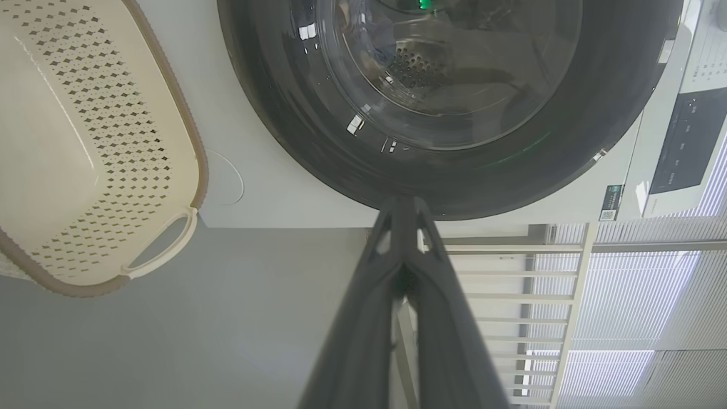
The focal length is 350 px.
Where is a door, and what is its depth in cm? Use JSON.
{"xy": [449, 180], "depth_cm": 45.7}
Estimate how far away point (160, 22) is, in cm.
41.2
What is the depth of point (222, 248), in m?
0.678
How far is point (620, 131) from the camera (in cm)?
38.5
